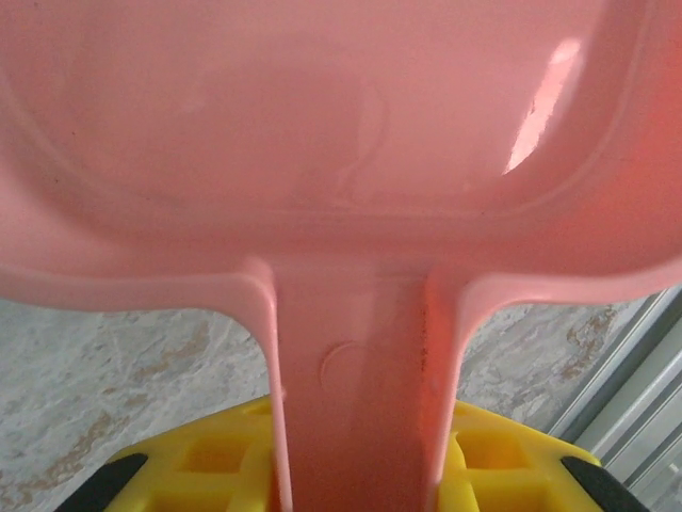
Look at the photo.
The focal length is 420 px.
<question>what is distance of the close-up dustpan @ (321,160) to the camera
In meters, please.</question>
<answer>~0.086m</answer>
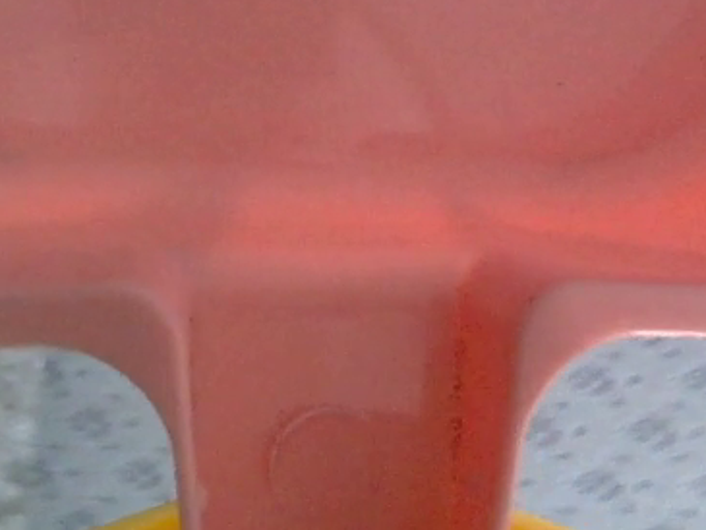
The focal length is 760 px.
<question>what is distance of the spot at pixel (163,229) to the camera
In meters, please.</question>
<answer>~0.071m</answer>
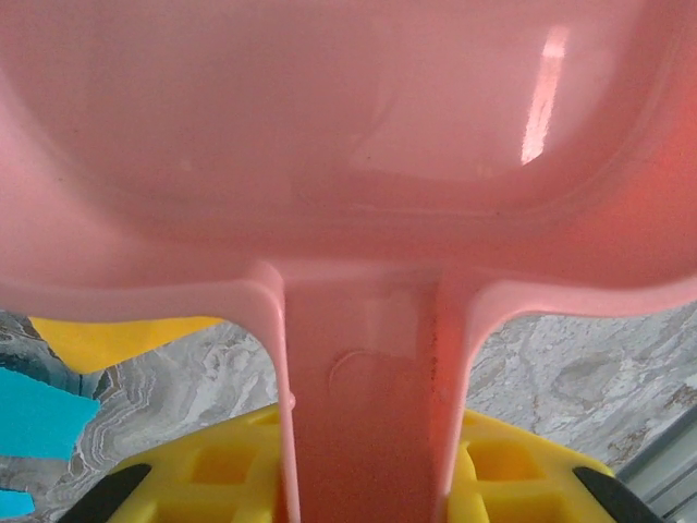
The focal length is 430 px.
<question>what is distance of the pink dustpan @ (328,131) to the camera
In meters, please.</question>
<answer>~0.085m</answer>
